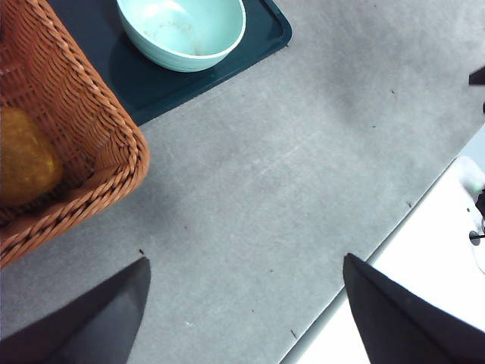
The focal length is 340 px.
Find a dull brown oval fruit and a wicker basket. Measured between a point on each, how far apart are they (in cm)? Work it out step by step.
Dull brown oval fruit: at (23, 162), depth ≈ 23.1 cm
Wicker basket: at (92, 136), depth ≈ 27.6 cm
Gap across the image ≈ 3.5 cm
Depth gap = 27.6 − 23.1 = 4.5 cm
Total distance = √(gap across the image² + depth gap²) = √(3.5² + 4.5²) = 5.7 cm
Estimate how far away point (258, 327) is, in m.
0.312
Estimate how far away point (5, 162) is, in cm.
22.7
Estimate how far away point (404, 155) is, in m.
0.451
